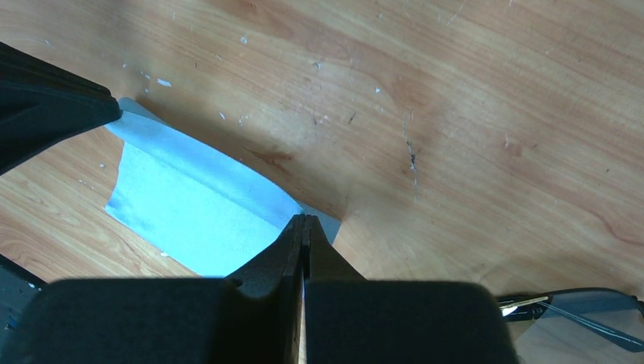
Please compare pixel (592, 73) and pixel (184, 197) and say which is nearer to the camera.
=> pixel (592, 73)
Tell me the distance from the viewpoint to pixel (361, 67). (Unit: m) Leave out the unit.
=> 0.147
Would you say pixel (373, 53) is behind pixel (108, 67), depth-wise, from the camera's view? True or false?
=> False.
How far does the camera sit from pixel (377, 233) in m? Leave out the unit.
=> 0.172
